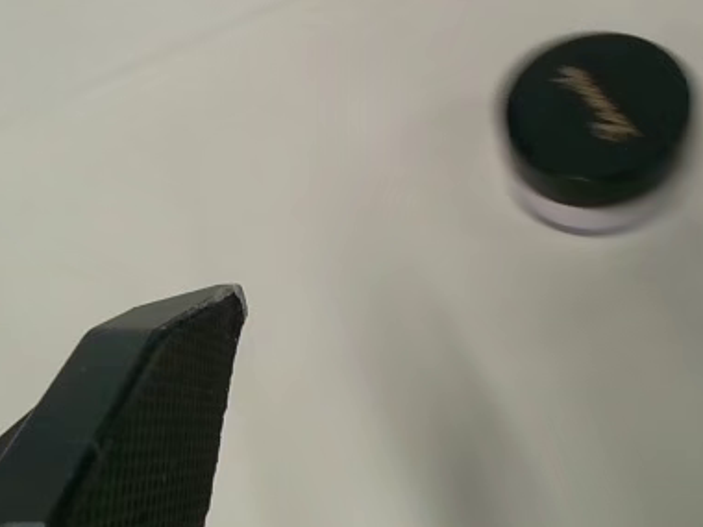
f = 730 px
Please tell me the depth of point x=589, y=113 as seen from the camera. [inches]

7.2 inches.

what depth is point x=467, y=196 at
[inches]

8.3 inches.

Calculate the distance from point x=561, y=130 to point x=467, y=404. [inches]

2.9 inches.

Estimate the distance from the camera to point x=119, y=337. [inches]

3.0 inches.

Guess how far point x=467, y=404 is from the lens. [inches]

6.9 inches.

Depth to point x=657, y=71, please. [inches]

7.3 inches.

distance from camera to point x=561, y=130 (inches)?

7.2 inches.

What's the as-the-crow-flies distance from point x=119, y=337 to point x=589, y=113 (inches)?

5.7 inches.

